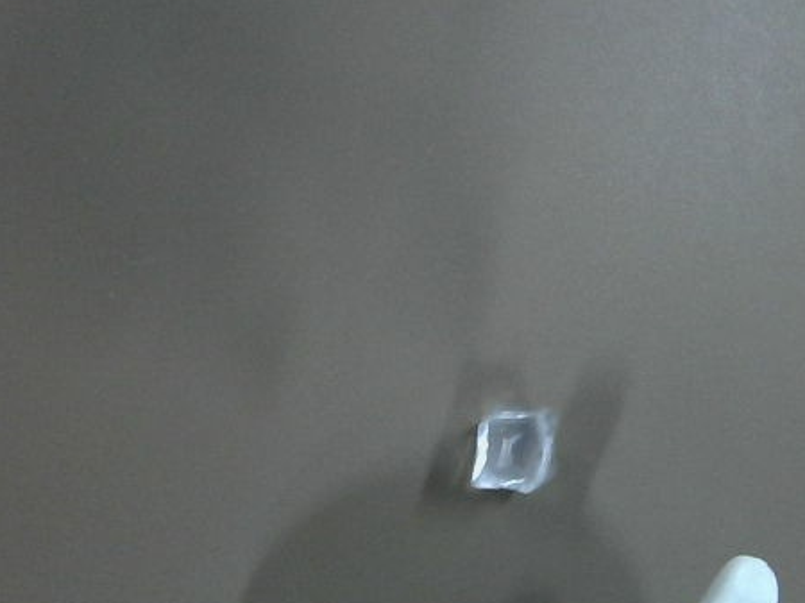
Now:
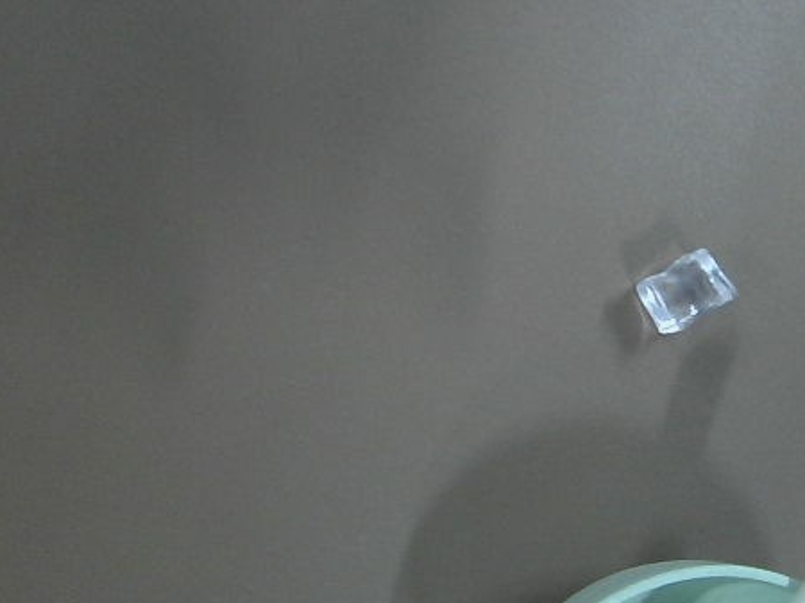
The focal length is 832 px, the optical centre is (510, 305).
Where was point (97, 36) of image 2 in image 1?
out of view
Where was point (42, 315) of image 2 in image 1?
out of view
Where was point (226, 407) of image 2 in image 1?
out of view
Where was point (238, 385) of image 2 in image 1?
out of view
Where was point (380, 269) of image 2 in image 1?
out of view
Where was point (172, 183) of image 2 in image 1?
out of view
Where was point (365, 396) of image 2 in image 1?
out of view
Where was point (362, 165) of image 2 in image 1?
out of view
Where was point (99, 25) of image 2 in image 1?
out of view
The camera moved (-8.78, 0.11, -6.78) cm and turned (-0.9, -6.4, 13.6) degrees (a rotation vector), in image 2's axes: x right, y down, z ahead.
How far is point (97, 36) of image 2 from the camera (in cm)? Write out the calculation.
Match in image 1: out of view, so can't triangulate
Depth ≈ 30.1 cm
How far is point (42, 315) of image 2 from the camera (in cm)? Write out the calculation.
Match in image 1: out of view, so can't triangulate
Depth ≈ 29.0 cm
